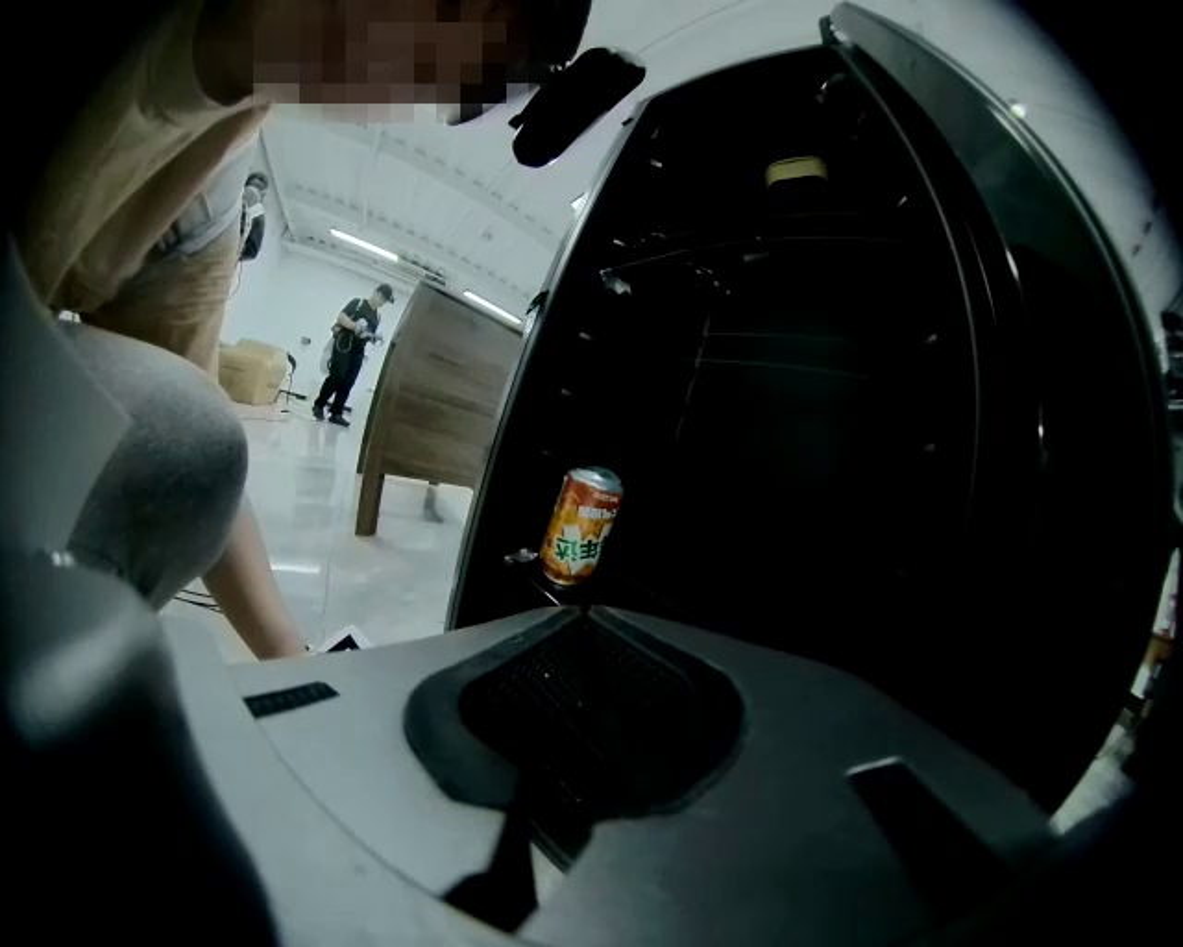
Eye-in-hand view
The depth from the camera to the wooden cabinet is 77.6 cm.
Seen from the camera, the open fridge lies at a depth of 29.5 cm.
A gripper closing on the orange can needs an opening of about 5.8 cm.
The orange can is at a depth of 25.7 cm.
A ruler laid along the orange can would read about 12.6 cm.
